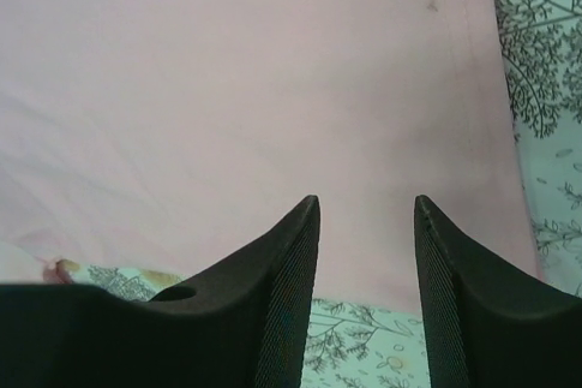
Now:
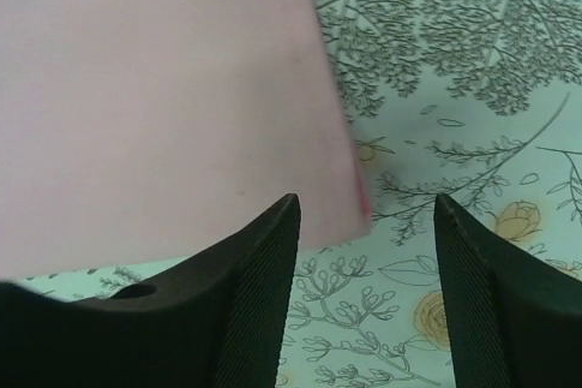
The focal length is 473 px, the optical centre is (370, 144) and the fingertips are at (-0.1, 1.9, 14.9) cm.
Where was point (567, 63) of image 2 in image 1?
out of view
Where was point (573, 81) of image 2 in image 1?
out of view
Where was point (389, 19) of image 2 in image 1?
[532, 64]
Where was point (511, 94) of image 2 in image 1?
out of view
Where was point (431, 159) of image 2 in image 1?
[561, 200]
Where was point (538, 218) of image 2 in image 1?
out of view
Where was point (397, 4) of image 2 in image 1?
[542, 50]
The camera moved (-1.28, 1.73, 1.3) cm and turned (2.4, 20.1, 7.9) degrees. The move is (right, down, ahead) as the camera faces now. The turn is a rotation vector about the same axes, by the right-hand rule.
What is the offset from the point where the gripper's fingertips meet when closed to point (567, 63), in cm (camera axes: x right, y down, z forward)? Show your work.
Match in image 1: out of view, so can't triangulate
Estimated depth ≈ 15.8 cm
Right of the camera = (x - centre x) * depth / focal length = (567 - 370) * 15.8 / 473 = 6.6 cm
Down from the camera = (y - centre y) * depth / focal length = (63 - 144) * 15.8 / 473 = -2.7 cm
Offset = (right, down, depth) - fingertips = (6.6, -2.7, 15.8) - (-0.1, 1.9, 14.9) = (6.7, -4.6, 0.9) cm
Is that point where the fingertips would close? no
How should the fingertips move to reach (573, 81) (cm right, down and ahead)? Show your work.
Match in image 1: out of view, so can't triangulate
Estimated depth ≈ 16.0 cm
Right of the camera = (x - centre x) * depth / focal length = (573 - 370) * 16.0 / 473 = 6.9 cm
Down from the camera = (y - centre y) * depth / focal length = (81 - 144) * 16.0 / 473 = -2.1 cm
Offset = (right, down, depth) - fingertips = (6.9, -2.1, 16.0) - (-0.1, 1.9, 14.9) = (7.0, -4.0, 1.1) cm
Is that point where the fingertips would close? no
